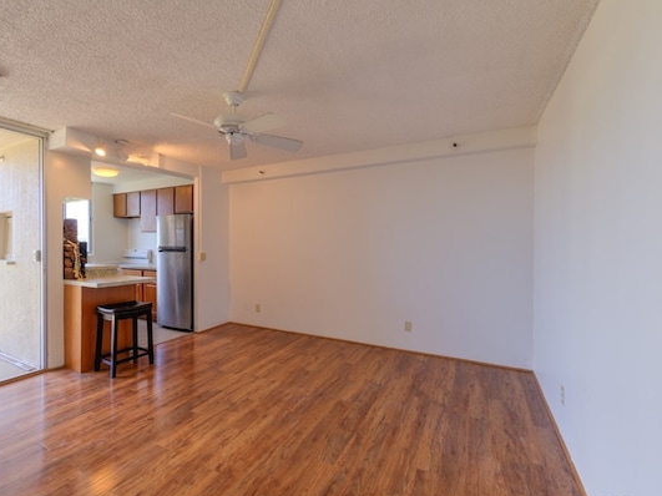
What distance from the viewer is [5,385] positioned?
2666 mm

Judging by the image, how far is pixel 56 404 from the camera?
7.87ft

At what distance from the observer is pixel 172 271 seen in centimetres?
460

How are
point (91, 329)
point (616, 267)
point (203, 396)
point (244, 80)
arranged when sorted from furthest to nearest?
point (91, 329)
point (203, 396)
point (244, 80)
point (616, 267)

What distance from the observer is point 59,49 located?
5.60 feet

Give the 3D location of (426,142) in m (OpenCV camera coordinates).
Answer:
(1.08, -1.22, 3.69)

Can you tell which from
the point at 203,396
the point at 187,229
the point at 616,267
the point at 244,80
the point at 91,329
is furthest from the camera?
the point at 187,229

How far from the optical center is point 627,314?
136 centimetres

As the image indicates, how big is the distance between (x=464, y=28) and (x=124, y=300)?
3992mm

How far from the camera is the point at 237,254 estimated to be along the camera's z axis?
16.5 ft

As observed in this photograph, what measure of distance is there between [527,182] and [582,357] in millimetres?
2076

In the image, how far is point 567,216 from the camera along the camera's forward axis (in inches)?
85.7

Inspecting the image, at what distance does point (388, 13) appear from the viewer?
1585 mm

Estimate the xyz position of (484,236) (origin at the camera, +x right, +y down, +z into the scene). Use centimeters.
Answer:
(165, -13, 357)

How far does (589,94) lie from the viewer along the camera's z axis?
1.80 metres

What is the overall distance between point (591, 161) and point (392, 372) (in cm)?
247

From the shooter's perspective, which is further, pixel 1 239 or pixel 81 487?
pixel 1 239

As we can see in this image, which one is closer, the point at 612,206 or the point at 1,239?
the point at 612,206

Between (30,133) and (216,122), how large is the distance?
7.71ft

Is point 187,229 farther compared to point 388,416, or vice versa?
point 187,229

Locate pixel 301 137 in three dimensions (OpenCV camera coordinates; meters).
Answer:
(-0.35, -1.23, 3.44)

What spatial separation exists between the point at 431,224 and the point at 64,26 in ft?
11.7

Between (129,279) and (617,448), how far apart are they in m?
4.11
